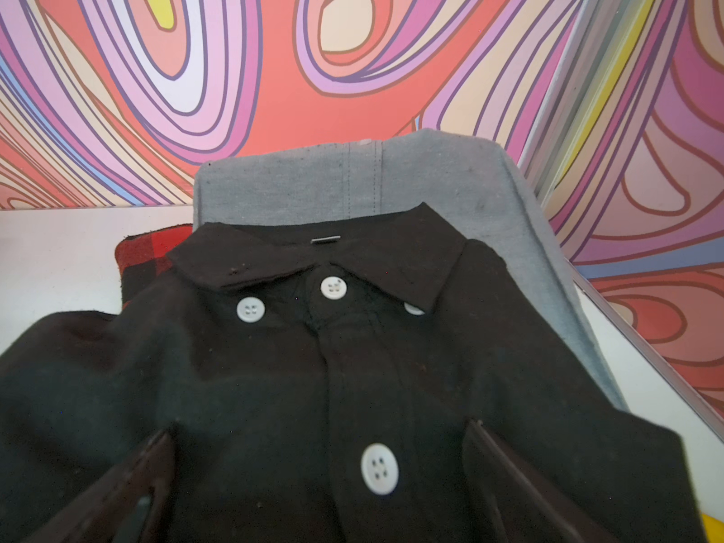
Q1. Next: the spot at (353, 512) or the spot at (229, 351), which is closer to the camera?
A1. The spot at (353, 512)

Q2. Next: the spot at (569, 247) or the spot at (494, 416), which is closer to the camera?
A2. The spot at (494, 416)

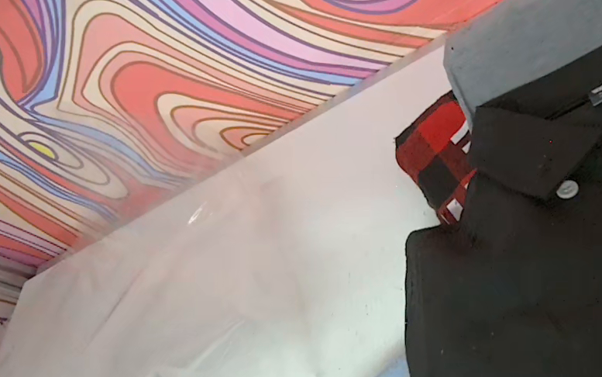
Q3. Next: the spot at (228, 27) or the spot at (289, 120), which is closer to the camera?
A3. The spot at (228, 27)

Q4. Next: the spot at (376, 50) or the spot at (541, 253), which is closer to the camera?
A4. The spot at (541, 253)

